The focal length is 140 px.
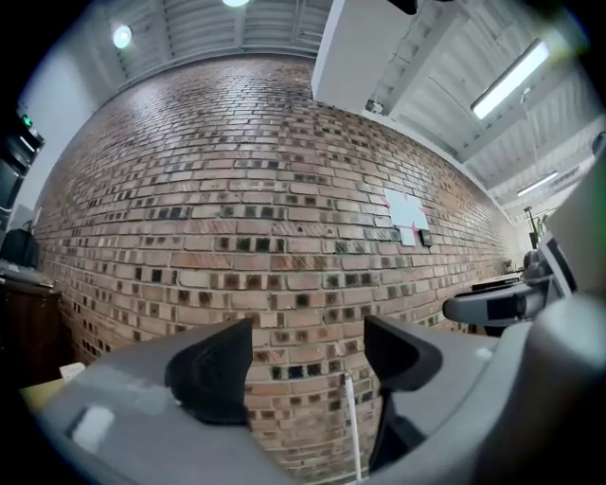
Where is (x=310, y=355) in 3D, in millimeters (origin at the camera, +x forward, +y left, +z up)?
(395, -9, -353)

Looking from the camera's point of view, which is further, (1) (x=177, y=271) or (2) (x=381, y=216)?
(2) (x=381, y=216)

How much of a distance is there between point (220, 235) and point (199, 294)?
0.208 meters

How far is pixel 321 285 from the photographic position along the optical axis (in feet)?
1.551

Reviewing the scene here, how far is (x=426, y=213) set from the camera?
27.56 inches

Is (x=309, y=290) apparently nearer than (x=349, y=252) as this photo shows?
Yes

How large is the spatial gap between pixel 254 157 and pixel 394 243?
0.739 meters

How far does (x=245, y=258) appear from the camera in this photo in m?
0.447

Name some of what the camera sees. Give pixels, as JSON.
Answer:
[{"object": "broom", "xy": [353, 418]}]

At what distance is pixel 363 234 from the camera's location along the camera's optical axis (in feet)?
1.834

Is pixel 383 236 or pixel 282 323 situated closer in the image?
pixel 282 323

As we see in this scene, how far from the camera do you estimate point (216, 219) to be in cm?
46.3

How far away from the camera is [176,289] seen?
0.369 meters

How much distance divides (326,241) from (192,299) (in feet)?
1.643

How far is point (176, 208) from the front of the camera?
438 mm

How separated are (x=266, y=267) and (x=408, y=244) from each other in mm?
634

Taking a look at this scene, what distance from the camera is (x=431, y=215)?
0.708 m

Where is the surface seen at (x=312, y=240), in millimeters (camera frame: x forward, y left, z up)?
(509, -21, 21)
